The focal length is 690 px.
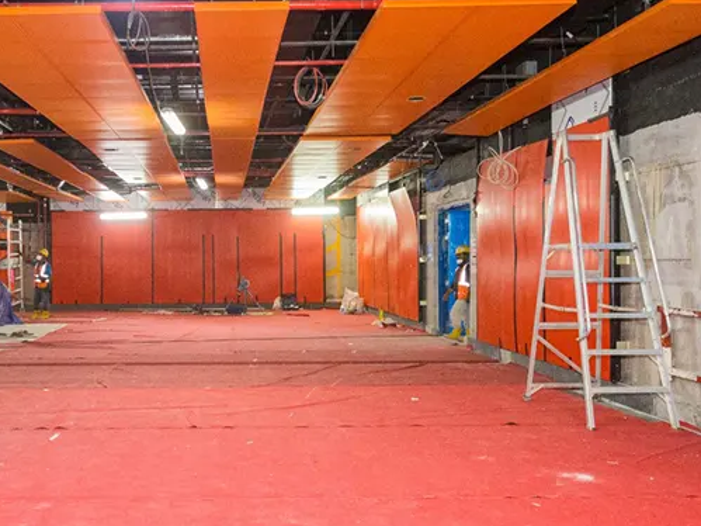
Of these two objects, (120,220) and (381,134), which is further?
(120,220)

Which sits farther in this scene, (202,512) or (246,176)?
(246,176)

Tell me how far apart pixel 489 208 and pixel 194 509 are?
25.8 feet

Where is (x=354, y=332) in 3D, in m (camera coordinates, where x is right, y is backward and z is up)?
(-0.03, -14.06, -1.39)

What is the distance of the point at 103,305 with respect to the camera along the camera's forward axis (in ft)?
66.0

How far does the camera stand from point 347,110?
859cm

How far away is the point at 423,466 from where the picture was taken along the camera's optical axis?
4.91m

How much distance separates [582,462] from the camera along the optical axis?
204 inches

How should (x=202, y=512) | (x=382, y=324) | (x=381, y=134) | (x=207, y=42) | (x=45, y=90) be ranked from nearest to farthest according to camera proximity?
(x=202, y=512)
(x=207, y=42)
(x=45, y=90)
(x=381, y=134)
(x=382, y=324)

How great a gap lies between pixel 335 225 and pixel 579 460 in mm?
16564

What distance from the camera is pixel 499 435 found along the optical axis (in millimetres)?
5862

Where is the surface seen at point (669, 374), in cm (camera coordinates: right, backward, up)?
(253, -636, -92)

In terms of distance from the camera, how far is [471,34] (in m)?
5.96

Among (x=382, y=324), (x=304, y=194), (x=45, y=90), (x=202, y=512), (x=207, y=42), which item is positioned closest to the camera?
(x=202, y=512)

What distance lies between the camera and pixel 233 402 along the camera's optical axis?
6.82 meters

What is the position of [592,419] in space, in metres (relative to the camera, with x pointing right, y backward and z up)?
(1.86, -6.07, -1.26)

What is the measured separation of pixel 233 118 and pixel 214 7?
12.6 ft

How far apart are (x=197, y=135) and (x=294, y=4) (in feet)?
20.6

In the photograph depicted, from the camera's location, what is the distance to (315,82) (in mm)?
7738

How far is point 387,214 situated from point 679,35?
10539mm

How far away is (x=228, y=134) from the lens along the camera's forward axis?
9774mm

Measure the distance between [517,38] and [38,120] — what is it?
6435 millimetres

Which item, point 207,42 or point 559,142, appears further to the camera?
point 559,142
